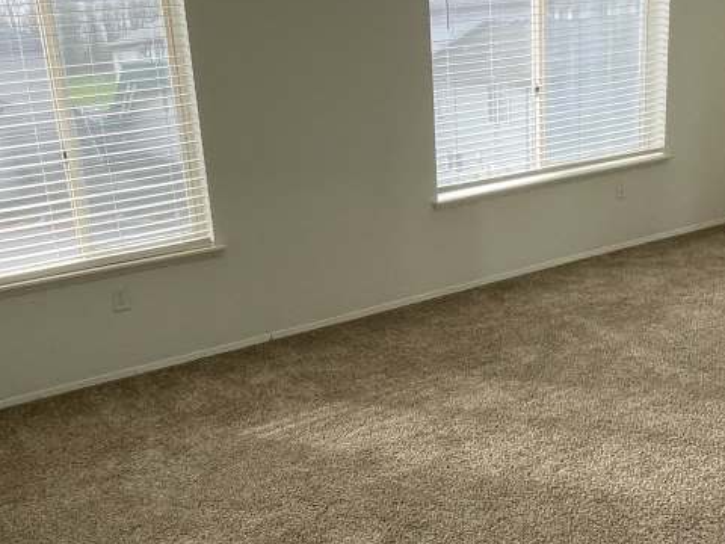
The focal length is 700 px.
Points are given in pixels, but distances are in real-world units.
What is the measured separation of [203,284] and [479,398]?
55.7 inches

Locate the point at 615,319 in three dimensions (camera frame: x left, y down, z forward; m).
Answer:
(-1.27, 0.23, 3.65)

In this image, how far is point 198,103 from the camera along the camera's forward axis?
315 cm

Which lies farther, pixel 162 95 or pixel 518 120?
pixel 518 120

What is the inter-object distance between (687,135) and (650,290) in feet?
4.62

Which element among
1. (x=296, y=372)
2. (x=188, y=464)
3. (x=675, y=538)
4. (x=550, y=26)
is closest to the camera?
(x=675, y=538)

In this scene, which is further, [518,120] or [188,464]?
[518,120]

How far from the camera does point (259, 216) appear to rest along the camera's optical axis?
3.45 meters

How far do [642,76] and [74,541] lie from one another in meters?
4.12

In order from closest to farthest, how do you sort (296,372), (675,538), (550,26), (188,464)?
(675,538), (188,464), (296,372), (550,26)

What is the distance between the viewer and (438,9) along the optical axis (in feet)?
12.1

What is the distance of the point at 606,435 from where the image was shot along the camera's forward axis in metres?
2.68

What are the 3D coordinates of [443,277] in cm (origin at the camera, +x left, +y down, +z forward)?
(-46, 2, 410)

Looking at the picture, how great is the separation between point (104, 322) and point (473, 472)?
1.81 metres

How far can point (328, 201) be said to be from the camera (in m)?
3.62

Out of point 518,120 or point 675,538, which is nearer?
point 675,538

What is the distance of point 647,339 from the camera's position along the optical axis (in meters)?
3.42

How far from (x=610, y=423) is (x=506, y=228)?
169 cm

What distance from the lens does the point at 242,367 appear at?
338cm

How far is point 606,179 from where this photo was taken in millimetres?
4529

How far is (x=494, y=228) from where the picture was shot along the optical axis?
4180 millimetres

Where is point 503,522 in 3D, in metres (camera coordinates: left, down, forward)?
(-0.43, 0.76, 2.25)

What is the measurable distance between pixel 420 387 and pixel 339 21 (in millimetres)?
1816
